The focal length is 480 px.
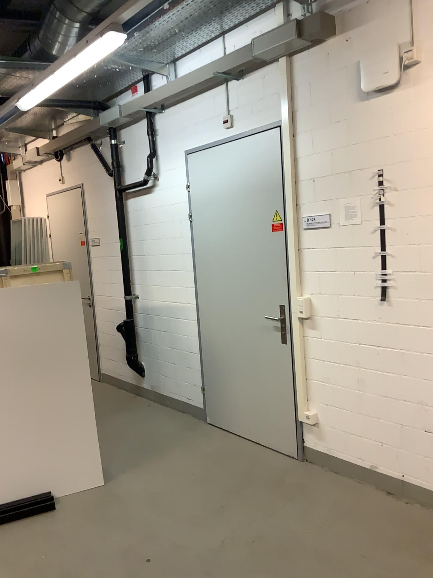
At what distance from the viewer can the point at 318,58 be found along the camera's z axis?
292cm

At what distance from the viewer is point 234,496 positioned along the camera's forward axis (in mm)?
2945

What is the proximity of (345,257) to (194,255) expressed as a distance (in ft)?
4.98

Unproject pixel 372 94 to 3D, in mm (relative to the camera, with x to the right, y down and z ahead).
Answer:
(867, -1039, 2652)

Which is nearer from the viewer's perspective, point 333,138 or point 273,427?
point 333,138

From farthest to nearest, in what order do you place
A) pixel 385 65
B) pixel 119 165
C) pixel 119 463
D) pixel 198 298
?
pixel 119 165, pixel 198 298, pixel 119 463, pixel 385 65

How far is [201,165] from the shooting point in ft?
12.7

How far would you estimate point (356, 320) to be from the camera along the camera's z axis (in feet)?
9.58

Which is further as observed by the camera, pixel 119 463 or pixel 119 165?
pixel 119 165

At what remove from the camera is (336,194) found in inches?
115

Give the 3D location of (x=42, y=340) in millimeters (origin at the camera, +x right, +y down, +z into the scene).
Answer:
(-1144, 386, 3172)

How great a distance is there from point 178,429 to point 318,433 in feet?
4.39

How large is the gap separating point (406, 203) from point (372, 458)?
1554 mm

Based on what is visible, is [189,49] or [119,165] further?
[119,165]

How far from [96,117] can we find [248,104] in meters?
1.85

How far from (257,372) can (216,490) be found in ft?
3.01

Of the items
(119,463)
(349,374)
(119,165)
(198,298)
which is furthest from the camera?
(119,165)

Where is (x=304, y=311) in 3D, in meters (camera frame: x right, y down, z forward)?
(0.60, 0.19, 3.22)

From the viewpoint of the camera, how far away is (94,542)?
257 cm

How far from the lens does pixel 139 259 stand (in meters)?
4.74

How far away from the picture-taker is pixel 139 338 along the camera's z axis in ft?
16.2

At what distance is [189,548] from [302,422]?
121 centimetres

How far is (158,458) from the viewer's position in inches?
139
